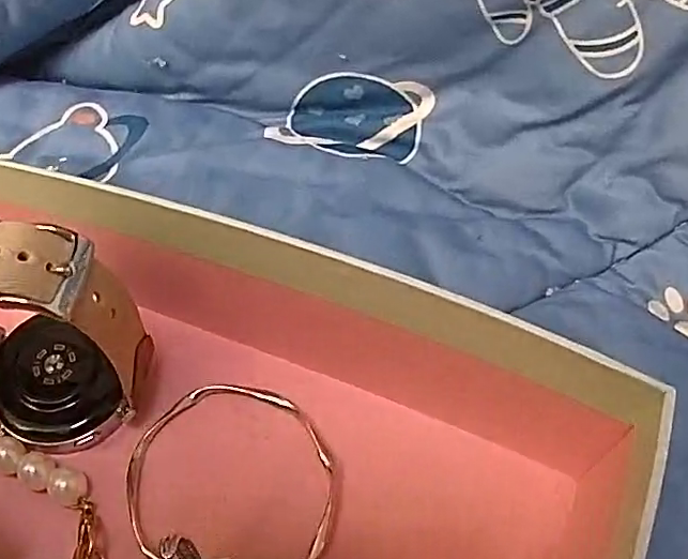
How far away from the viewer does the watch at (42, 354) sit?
About 152 mm.
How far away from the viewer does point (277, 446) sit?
About 153 mm.
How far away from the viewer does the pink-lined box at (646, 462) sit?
About 110 mm.
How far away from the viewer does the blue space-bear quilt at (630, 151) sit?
About 186 mm.
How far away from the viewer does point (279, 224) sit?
About 189 mm.
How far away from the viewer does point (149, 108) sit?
About 214 mm.
